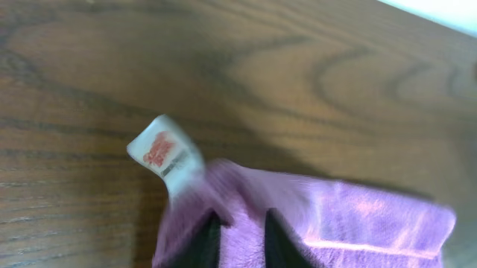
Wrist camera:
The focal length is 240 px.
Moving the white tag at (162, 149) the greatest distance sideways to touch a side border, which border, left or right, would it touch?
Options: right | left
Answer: right
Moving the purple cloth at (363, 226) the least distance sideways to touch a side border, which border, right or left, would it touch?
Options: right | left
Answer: right
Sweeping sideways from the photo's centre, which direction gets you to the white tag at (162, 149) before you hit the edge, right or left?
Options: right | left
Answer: left
